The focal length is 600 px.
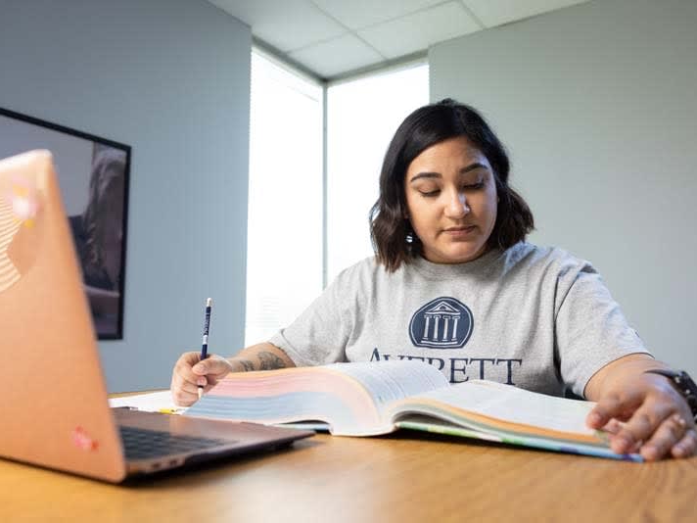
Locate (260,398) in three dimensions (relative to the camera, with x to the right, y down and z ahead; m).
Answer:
(-0.11, 0.17, 0.76)

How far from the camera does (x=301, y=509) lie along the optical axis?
0.40 meters

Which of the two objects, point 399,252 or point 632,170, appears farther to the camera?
point 632,170

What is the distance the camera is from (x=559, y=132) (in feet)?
10.4

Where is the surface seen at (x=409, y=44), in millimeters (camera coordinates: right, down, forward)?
(364, -1293, 3606)

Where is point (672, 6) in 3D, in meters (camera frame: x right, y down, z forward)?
(1.55, -1.22, 2.91)

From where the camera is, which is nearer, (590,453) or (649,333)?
(590,453)

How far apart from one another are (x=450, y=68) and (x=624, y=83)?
0.96m

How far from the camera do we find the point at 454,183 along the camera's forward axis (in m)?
1.22

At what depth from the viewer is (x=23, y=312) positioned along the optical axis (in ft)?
1.34

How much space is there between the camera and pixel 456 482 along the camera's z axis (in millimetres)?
470

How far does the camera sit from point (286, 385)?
74cm

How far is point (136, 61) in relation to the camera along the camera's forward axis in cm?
269

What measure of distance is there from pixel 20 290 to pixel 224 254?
274 centimetres

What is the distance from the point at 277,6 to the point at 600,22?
1.66 m

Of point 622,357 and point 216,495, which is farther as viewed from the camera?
point 622,357

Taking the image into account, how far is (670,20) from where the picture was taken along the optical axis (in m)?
2.92

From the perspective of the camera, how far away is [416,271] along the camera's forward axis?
1.33 meters

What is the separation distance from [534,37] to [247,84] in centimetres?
158

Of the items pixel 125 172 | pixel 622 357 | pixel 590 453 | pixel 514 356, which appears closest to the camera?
pixel 590 453

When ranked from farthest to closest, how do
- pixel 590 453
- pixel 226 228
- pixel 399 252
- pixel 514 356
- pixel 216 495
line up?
pixel 226 228 > pixel 399 252 > pixel 514 356 > pixel 590 453 > pixel 216 495

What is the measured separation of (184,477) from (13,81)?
7.29ft

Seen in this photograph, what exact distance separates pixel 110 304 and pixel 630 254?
239cm
